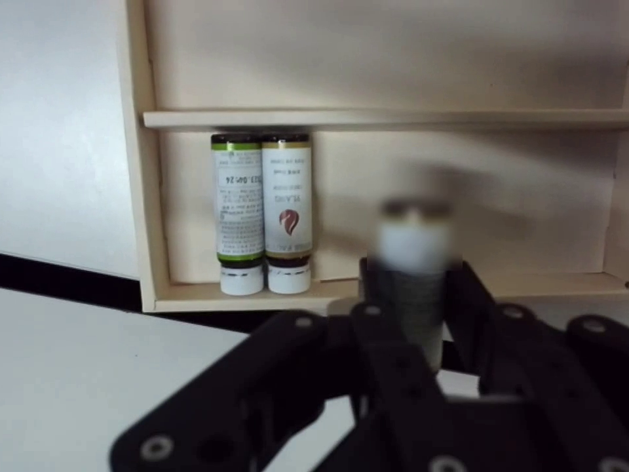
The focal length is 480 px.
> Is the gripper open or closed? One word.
Closed
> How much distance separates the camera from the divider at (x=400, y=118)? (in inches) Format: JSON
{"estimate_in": 9.0}
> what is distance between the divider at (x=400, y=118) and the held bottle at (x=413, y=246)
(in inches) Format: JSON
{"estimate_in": 3.8}
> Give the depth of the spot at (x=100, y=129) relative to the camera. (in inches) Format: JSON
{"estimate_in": 9.5}
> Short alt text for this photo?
Small labelled bottles and a wooden tray
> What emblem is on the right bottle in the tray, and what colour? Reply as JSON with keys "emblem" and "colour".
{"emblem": "flame-like shape", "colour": "dark red"}
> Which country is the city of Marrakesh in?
Marrakesh is in Morocco.
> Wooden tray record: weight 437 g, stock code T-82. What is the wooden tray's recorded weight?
The wooden tray's recorded weight is 437 g.
